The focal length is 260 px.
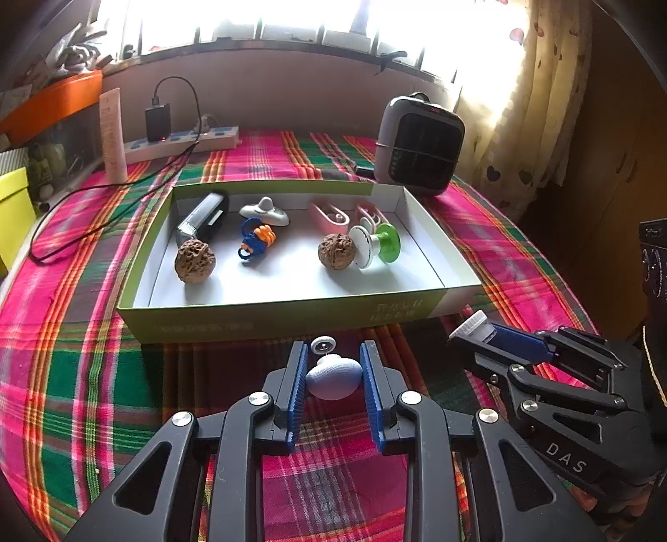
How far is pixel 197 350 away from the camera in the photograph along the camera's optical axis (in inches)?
5.38

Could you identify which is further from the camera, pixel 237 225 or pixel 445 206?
pixel 445 206

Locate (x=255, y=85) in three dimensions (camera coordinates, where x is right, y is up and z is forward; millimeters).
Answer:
(-167, 427, 412)

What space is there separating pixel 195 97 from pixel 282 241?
471 millimetres

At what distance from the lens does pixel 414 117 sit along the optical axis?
256 mm

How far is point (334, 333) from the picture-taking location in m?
0.16

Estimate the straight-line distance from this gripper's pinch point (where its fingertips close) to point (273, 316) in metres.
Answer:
0.04

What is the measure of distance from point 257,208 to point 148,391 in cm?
16.3

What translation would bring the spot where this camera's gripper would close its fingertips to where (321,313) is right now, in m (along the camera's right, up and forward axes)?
(-0.006, 0.018, 0.012)

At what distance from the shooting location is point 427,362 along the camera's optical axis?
0.523 feet

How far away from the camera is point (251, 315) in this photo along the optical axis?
13.0 cm

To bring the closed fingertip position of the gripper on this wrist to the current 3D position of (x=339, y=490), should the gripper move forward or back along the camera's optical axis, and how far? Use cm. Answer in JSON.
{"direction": "back", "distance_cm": 3.3}

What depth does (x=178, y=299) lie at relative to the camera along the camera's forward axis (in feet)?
0.51

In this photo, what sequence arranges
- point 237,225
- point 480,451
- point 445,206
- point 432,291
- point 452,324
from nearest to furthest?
point 480,451 < point 432,291 < point 452,324 < point 237,225 < point 445,206

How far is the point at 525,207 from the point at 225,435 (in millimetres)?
1059

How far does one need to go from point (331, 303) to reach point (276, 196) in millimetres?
145

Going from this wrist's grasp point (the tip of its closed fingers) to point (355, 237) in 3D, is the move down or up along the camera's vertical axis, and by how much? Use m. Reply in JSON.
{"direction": "up", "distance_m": 0.071}

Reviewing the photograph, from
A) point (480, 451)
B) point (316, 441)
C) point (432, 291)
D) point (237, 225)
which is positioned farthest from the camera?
point (237, 225)

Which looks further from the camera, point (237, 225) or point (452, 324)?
point (237, 225)

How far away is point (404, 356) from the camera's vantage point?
0.16 meters

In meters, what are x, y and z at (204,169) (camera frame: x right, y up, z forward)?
(-0.178, 0.158, 0.297)

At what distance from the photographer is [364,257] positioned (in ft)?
0.63

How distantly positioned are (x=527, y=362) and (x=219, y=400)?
162 millimetres

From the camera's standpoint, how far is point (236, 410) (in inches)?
2.77

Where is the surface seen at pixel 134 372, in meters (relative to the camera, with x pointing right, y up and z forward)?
(-0.122, -0.054, 0.116)

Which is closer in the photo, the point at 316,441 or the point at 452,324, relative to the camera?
the point at 316,441

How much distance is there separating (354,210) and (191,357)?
211mm
